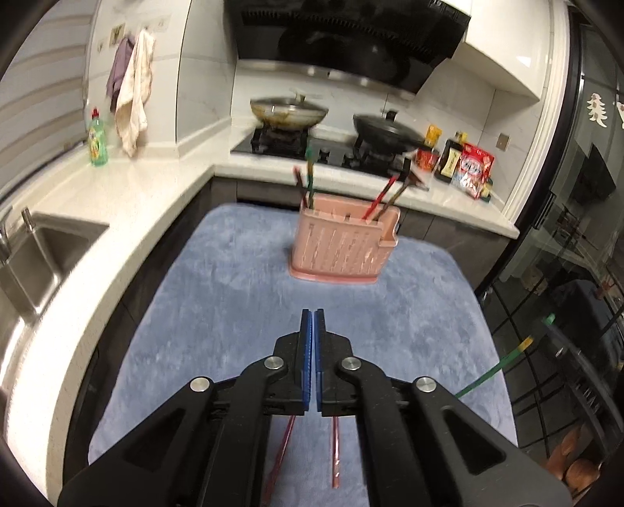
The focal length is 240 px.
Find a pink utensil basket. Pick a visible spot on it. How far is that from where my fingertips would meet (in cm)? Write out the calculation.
Where the fingertips would meet: at (312, 315), depth ~ 13.1 cm
Pink utensil basket: at (336, 249), depth ~ 41.3 cm
Forward = object depth - fingertip depth = 41.3 - 13.1 = 28.2 cm
Right of the fingertips ~ 4.1 cm
Down from the fingertips ~ -4.2 cm
Straight-line distance = sqrt(forward**2 + right**2 + down**2) = sqrt(28.2**2 + 4.1**2 + (-4.2)**2) = 28.8 cm
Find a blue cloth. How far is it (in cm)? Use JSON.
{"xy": [217, 314], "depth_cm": 35.5}
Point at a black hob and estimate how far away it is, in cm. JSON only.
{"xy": [289, 145], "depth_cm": 88.8}
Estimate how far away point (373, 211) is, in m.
0.43
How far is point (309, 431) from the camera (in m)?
0.25
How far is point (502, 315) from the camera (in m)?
1.18
